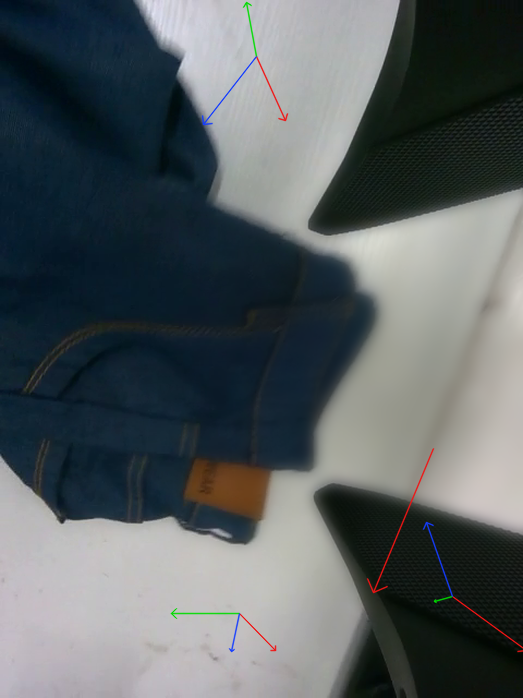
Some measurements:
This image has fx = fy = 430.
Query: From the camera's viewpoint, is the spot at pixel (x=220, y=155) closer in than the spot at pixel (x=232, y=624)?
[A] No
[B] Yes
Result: [B]
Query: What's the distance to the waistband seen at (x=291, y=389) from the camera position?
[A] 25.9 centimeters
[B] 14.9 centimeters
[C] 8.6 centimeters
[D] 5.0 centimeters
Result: [A]
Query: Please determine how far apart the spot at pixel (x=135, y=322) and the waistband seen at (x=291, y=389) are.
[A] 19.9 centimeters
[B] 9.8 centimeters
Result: [B]
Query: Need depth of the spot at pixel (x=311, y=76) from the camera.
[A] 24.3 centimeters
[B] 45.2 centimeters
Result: [A]
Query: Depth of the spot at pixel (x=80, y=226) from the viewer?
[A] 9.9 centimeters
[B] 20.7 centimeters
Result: [B]
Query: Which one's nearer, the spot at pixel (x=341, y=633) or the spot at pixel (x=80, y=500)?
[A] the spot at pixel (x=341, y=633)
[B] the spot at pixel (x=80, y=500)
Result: [B]
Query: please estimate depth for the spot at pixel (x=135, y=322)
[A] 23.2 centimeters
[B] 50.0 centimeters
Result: [A]
